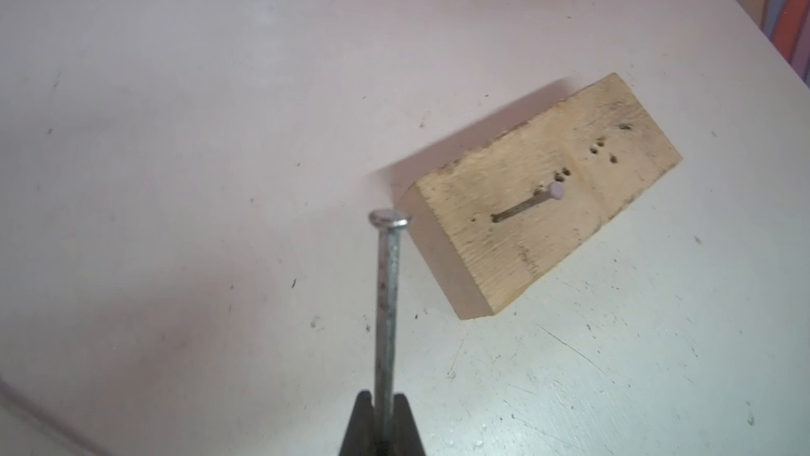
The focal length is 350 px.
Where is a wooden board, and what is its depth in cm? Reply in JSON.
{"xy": [596, 144], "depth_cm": 23.6}
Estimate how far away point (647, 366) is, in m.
0.235
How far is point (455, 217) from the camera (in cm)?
19.2
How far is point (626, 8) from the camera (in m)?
0.373
